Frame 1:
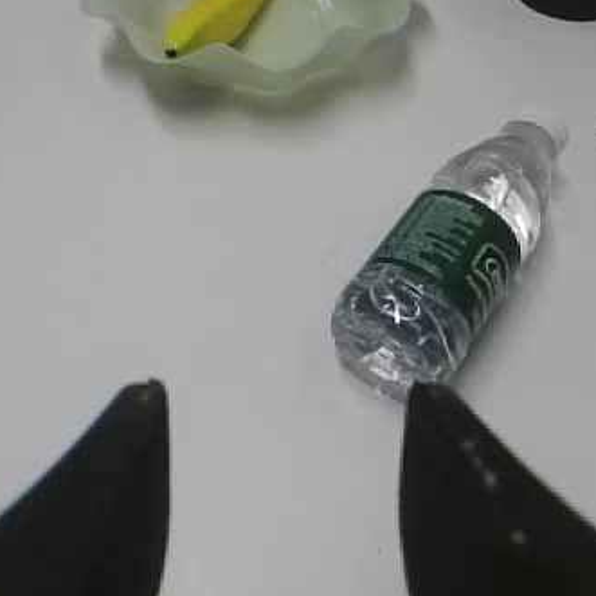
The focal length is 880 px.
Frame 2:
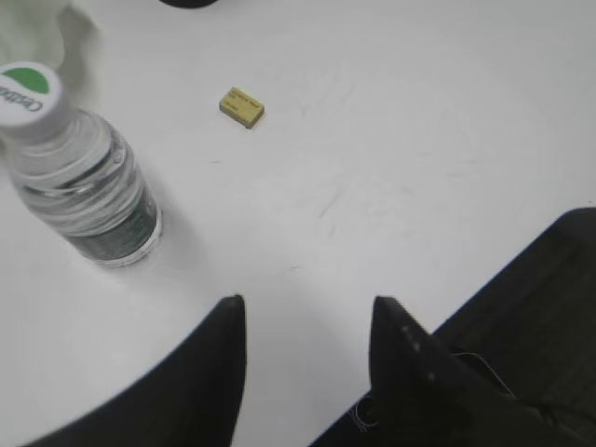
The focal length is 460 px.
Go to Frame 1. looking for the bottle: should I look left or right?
Right
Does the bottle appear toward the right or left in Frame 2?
Left
